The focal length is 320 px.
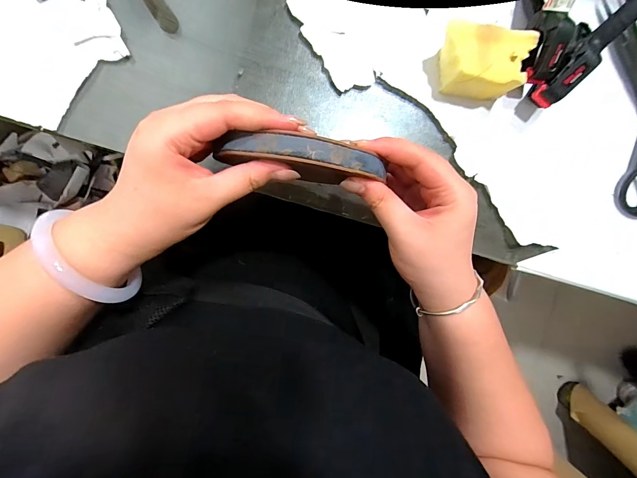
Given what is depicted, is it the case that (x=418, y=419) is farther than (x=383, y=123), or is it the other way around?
(x=383, y=123)

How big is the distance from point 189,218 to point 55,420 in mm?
128

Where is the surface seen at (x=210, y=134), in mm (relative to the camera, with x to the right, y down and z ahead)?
(-66, -64, 200)

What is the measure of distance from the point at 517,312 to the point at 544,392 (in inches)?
11.72

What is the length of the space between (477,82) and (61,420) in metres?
0.393

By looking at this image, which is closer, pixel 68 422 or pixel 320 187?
pixel 68 422

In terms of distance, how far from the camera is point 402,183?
281mm

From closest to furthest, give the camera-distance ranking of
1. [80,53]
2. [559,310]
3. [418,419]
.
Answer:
[418,419] < [80,53] < [559,310]

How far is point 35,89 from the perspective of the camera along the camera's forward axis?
0.959ft

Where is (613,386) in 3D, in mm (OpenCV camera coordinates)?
(1111, 555, 1222)

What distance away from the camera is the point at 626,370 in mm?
1181

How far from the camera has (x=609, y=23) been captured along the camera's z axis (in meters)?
0.296

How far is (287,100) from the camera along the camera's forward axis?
330 millimetres

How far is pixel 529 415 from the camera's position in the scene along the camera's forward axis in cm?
31.1

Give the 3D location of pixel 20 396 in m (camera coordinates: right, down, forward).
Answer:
(-0.166, 0.088, 0.181)

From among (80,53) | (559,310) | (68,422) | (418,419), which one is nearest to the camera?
(68,422)

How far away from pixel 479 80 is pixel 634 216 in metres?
0.247

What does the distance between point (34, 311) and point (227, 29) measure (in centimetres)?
29.4

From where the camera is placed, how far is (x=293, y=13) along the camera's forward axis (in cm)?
31.7

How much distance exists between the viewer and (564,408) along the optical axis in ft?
3.759

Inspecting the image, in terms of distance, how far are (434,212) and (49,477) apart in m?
0.254

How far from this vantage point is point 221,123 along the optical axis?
198mm
